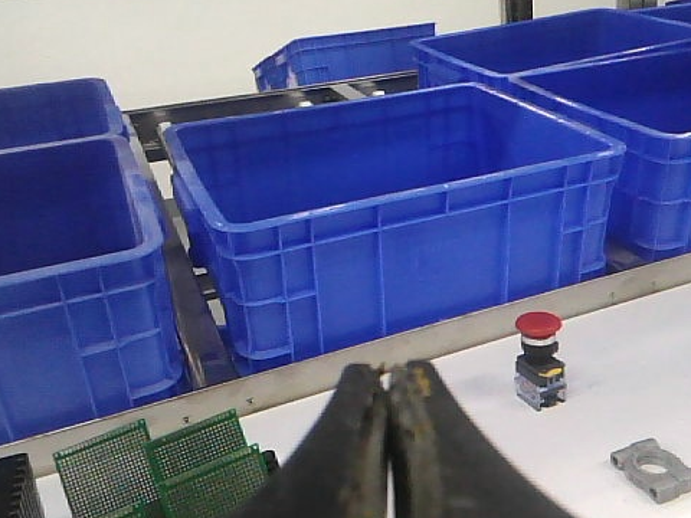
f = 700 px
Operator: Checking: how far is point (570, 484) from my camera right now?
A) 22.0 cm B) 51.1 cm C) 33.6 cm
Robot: B) 51.1 cm
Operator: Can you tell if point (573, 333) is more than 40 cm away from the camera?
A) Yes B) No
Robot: A) Yes
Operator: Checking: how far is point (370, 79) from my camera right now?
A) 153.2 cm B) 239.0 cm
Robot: A) 153.2 cm
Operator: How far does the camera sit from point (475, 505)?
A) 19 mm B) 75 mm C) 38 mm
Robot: B) 75 mm
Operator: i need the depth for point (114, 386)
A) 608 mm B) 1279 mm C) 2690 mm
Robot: A) 608 mm
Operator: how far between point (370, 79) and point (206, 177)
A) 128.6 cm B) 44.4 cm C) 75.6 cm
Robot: C) 75.6 cm
